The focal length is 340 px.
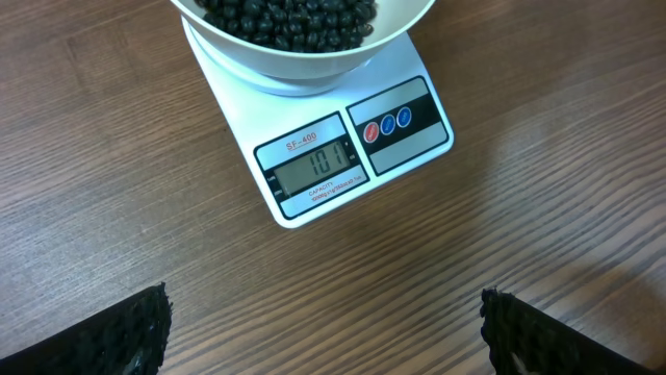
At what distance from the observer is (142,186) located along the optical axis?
236mm

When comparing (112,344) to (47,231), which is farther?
(47,231)

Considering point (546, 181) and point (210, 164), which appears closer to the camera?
point (210, 164)

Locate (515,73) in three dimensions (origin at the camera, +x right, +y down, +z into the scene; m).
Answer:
(0.162, -0.103, 0.300)

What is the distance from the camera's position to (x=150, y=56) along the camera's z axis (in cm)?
24.7

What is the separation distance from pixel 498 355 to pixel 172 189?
0.222 metres

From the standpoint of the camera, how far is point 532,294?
0.279 metres

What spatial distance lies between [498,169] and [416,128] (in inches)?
3.46

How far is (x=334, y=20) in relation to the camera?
21.1cm

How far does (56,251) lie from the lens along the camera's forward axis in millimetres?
223

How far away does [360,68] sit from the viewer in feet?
0.814

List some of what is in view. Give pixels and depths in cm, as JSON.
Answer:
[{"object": "bean-filled bowl", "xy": [303, 65], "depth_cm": 16.8}, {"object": "scale", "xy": [354, 156], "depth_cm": 24.6}]

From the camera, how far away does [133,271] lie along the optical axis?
0.229 meters

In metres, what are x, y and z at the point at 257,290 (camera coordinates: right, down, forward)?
(-0.055, 0.073, 0.242)

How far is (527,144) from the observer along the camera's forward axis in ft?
0.963

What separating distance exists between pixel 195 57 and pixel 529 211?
297mm

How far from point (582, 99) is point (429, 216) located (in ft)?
0.620

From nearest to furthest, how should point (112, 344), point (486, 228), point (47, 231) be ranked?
point (112, 344) < point (47, 231) < point (486, 228)
